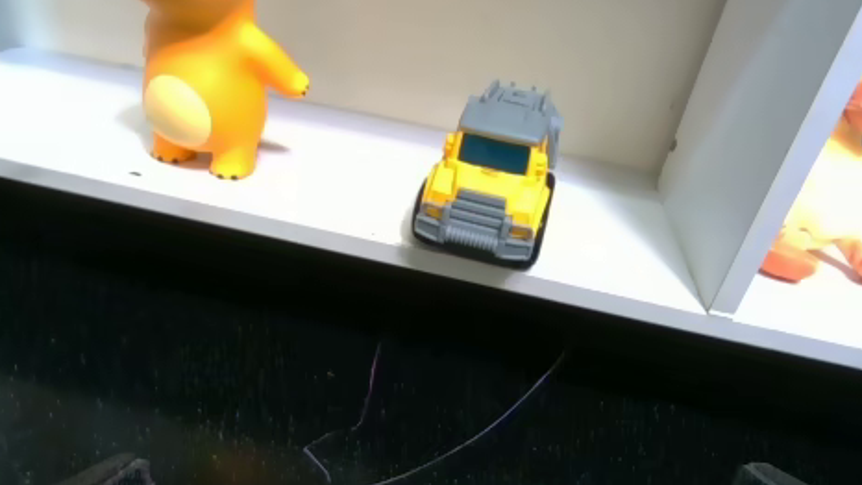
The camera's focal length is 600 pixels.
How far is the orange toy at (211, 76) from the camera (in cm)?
31.4
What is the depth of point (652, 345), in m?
0.435
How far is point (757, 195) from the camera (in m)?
0.258
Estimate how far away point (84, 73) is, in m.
0.455
